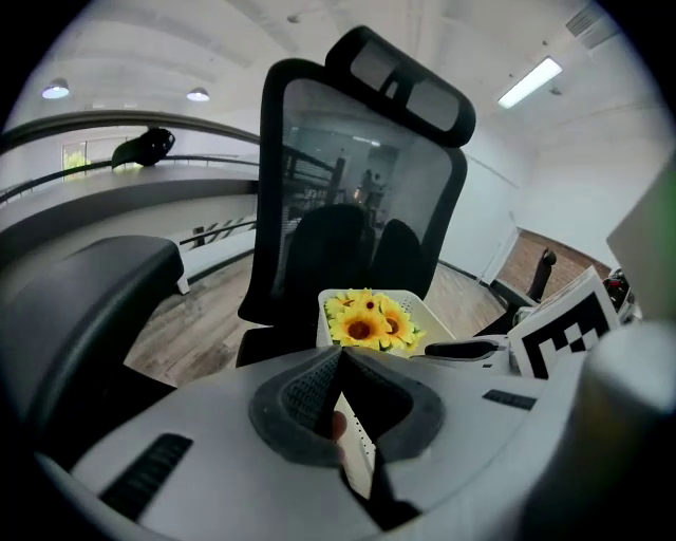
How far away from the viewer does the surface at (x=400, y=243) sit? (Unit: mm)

347 mm

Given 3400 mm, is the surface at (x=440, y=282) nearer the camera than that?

yep

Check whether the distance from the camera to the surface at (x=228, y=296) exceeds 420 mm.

yep

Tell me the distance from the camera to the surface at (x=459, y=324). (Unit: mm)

1319 mm

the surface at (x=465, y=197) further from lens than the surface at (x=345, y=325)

yep

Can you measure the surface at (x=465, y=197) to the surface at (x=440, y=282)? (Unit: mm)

1743 mm

